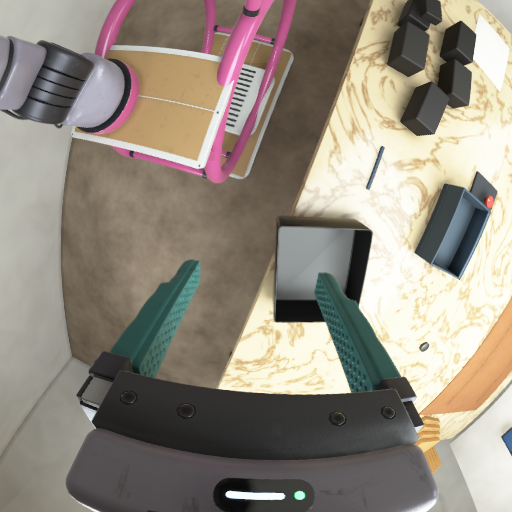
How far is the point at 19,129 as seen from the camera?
80.8cm

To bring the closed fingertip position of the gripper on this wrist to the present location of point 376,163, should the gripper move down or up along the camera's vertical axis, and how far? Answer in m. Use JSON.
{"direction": "up", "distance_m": 0.317}

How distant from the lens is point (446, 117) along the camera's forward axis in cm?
61.4

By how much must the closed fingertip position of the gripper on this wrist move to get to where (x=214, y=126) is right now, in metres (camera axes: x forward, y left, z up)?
(0.276, 0.085, 0.276)

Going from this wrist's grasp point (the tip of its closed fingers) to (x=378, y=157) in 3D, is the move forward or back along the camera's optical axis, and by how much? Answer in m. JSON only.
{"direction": "forward", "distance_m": 0.521}

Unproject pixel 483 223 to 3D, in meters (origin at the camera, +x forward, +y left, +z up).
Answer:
(0.636, -0.856, 0.122)

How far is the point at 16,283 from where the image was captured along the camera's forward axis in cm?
116.4

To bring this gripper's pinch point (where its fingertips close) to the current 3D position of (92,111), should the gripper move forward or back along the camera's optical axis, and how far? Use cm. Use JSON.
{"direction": "forward", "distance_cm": 17.4}

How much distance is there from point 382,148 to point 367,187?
0.475 ft

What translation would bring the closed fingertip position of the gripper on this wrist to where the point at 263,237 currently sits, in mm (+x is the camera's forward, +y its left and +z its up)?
(1399, -46, 133)

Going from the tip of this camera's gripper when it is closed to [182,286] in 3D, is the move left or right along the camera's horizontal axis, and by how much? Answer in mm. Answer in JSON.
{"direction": "left", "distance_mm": 41}

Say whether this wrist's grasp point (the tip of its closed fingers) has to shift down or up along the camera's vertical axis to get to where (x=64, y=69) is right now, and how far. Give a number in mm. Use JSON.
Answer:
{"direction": "up", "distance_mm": 294}

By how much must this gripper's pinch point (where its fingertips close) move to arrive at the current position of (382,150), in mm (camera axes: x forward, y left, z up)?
(511, -412, 360)

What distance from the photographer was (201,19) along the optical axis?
1.033 metres

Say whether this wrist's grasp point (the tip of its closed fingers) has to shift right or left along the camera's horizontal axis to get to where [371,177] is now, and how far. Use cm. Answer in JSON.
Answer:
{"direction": "right", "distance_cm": 37.6}

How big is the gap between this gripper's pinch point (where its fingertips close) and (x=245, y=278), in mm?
1517

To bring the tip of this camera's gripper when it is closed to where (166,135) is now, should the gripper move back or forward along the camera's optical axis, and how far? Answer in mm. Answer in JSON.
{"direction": "forward", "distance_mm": 281}

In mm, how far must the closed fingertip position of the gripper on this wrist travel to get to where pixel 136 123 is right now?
484
